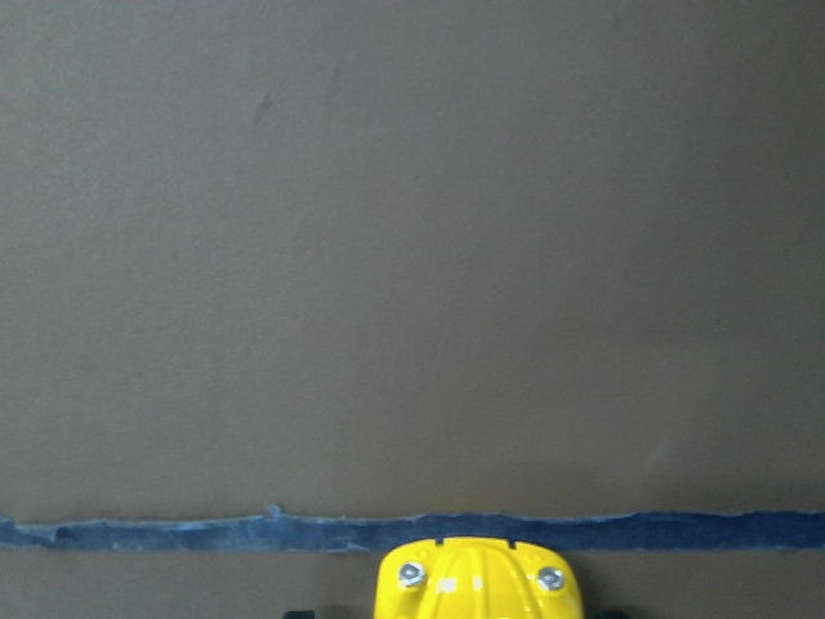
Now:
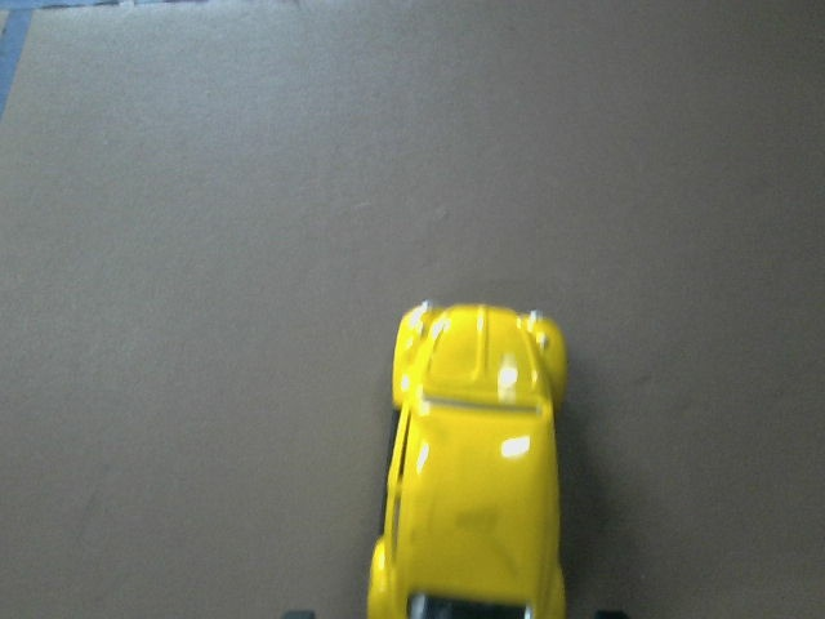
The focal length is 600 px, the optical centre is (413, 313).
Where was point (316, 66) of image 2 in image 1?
out of view
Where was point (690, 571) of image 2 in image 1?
out of view
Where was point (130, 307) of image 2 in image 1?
out of view
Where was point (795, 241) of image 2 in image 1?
out of view
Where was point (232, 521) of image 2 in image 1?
out of view
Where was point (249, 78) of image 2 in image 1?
out of view
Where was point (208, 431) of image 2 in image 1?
out of view
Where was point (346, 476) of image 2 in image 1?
out of view
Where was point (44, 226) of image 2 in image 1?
out of view
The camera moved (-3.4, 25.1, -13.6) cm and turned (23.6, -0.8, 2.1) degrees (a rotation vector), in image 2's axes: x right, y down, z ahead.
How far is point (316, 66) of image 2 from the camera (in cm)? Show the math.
Same point in image 1: out of view, so can't triangulate
Depth by eye ≈ 23.6 cm
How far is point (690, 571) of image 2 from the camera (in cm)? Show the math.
Same point in image 1: out of view, so can't triangulate
Depth by eye ≈ 15.9 cm
